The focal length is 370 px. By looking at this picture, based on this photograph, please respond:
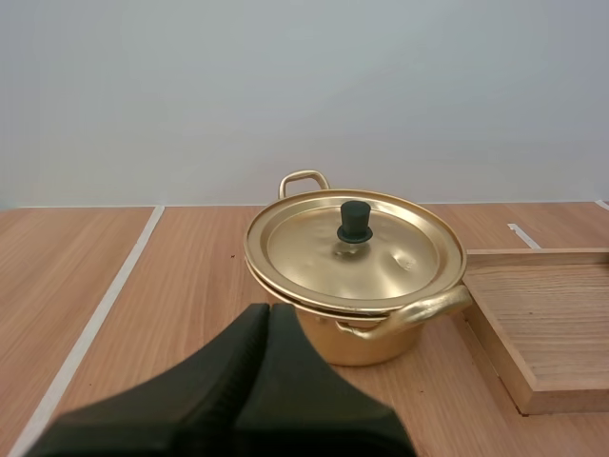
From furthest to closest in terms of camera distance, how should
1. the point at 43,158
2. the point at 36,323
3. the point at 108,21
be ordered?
1. the point at 43,158
2. the point at 108,21
3. the point at 36,323

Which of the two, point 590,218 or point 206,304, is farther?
point 590,218

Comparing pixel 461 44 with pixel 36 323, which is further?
pixel 461 44

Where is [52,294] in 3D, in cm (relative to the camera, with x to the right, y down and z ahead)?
(-23.5, 6.6, 33.7)

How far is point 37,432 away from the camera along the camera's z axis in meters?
0.23

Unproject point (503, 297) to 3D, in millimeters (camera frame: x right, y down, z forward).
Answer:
(176, 67, 333)

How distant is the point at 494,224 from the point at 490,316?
0.21m

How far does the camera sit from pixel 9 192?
18.24 inches

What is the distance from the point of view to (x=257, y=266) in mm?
261

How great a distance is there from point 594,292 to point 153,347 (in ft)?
1.28

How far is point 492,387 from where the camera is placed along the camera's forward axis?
0.856 ft

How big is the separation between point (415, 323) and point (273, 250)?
0.12 m

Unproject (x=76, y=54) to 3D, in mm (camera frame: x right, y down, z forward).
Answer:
(-247, -179, 390)

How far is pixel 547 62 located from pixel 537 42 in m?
0.03

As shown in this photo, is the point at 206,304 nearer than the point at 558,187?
Yes

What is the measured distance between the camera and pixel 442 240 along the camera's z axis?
295mm

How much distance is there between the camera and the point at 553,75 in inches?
17.14

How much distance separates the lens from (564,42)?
417 mm

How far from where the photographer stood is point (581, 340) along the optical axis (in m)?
0.29

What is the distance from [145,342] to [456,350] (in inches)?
9.66

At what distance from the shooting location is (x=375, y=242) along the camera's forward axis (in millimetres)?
283

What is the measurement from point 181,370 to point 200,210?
0.42 metres

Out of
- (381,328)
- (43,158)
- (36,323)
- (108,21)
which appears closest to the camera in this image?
(381,328)
